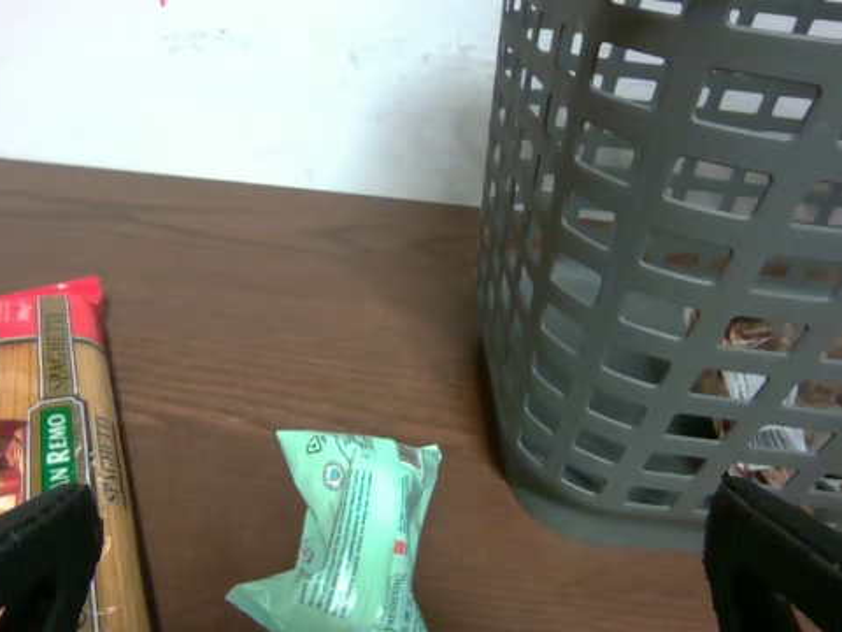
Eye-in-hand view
Suppose the arm on whichever side of the frame is closer handles the orange pasta packet at pixel <20, 430>. Is that the left-side arm?
Options: no | yes
yes
If the picture were mirrored vertically, on which side of the green packet at pixel <367, 476> would the orange pasta packet at pixel <20, 430> show up, right or left?
Options: right | left
left
